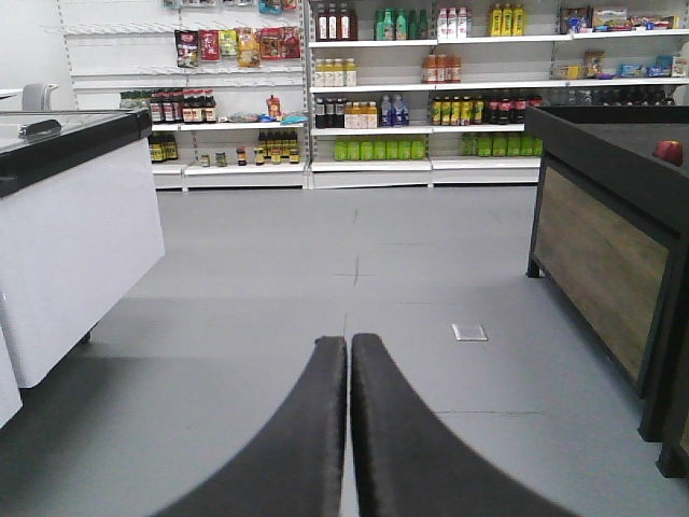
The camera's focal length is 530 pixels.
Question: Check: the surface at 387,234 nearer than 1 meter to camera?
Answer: No

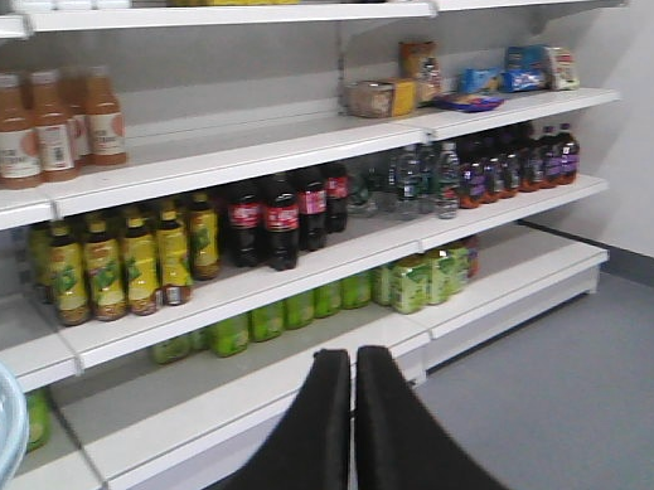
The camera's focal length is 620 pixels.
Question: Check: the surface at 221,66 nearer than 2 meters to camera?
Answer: Yes

